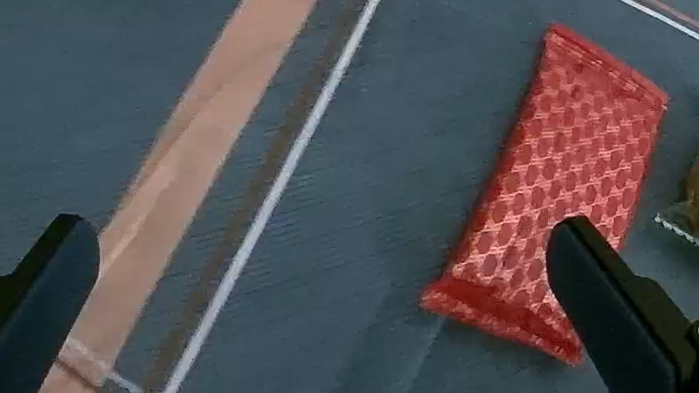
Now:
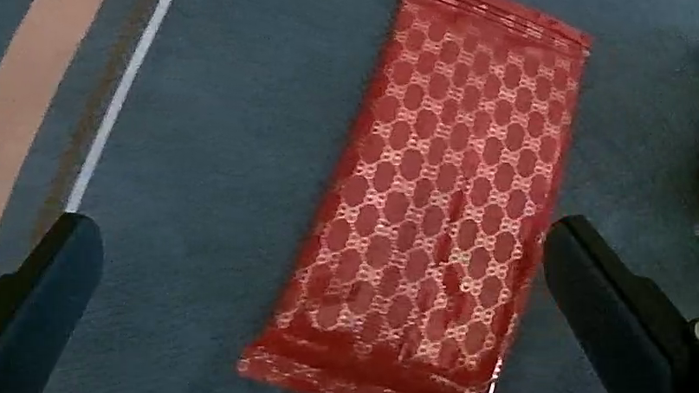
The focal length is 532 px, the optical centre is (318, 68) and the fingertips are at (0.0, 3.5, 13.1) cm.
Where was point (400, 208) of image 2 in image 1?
[540, 198]
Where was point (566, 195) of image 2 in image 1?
[642, 206]
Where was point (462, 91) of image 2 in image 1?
[584, 122]
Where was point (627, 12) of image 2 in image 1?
[692, 79]
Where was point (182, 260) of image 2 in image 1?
[375, 221]
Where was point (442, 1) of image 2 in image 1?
[572, 53]
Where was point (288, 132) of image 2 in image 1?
[460, 133]
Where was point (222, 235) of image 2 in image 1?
[408, 205]
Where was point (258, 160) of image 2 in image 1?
[437, 151]
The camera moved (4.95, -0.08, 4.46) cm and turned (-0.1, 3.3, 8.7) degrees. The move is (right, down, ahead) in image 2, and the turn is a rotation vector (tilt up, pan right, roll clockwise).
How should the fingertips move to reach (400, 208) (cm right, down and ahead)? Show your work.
In image 1: (540, 198)
Lens distortion: too large to triangulate
Depth by eye: about 11.8 cm
Right of the camera = (x - centre x) * depth / focal length = (400 - 318) * 11.8 / 532 = 1.8 cm
Down from the camera = (y - centre y) * depth / focal length = (208 - 68) * 11.8 / 532 = 3.1 cm
From the fingertips = (right, down, depth) - fingertips = (1.8, 3.1, 11.8) - (0.0, 3.5, 13.1) = (1.8, -0.4, -1.3) cm
Between the fingers? yes
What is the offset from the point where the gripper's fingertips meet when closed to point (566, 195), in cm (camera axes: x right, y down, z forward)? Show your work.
In image 1: (642, 206)
Lens distortion: too large to triangulate
Depth by eye: about 12.9 cm
Right of the camera: about 6.7 cm
Down from the camera: about 3.4 cm
From the fingertips = (right, down, depth) - fingertips = (6.7, 3.4, 12.9) - (0.0, 3.5, 13.1) = (6.7, -0.1, -0.2) cm
Between the fingers? no
